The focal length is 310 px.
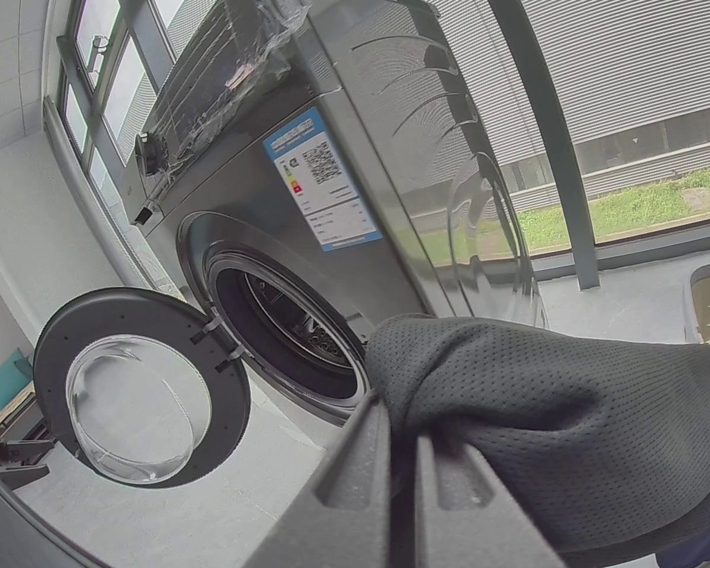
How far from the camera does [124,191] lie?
20.16 inches

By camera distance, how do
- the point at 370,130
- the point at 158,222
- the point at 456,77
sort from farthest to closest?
the point at 158,222
the point at 456,77
the point at 370,130

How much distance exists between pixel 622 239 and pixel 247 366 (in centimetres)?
115.1

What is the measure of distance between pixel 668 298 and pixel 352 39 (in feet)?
3.157

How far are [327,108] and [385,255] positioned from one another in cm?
12.0

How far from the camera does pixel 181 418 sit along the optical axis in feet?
1.858

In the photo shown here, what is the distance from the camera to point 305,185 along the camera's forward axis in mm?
242

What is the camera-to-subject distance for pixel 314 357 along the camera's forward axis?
2.115 feet

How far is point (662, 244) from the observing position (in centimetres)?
66.1

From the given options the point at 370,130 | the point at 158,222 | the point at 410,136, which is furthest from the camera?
the point at 158,222

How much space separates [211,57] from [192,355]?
0.541 metres

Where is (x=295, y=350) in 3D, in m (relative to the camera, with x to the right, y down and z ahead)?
(-0.124, 0.140, 0.652)

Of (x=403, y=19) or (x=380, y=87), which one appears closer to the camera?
(x=380, y=87)

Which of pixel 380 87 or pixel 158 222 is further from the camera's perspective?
pixel 158 222

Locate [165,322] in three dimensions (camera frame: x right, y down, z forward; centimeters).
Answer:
(-36.0, 8.4, 55.5)

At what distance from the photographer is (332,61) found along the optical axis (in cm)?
19.4

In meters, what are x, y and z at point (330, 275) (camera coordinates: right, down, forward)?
(-0.023, -0.008, 0.300)

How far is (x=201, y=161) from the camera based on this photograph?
300 mm

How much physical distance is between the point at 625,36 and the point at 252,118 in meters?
0.945

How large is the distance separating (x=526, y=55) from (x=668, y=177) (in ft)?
1.956

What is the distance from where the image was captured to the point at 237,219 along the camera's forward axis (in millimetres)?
332

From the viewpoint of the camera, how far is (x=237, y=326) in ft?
1.938

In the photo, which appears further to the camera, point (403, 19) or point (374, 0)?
point (403, 19)
